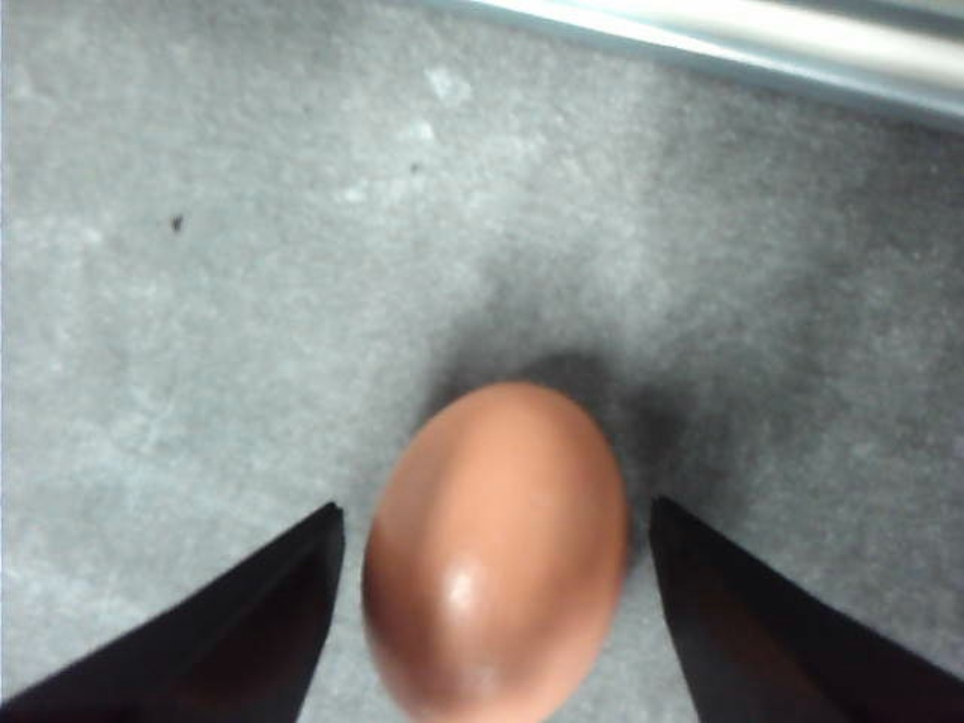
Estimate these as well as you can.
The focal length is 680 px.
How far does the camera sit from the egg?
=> 3.9in
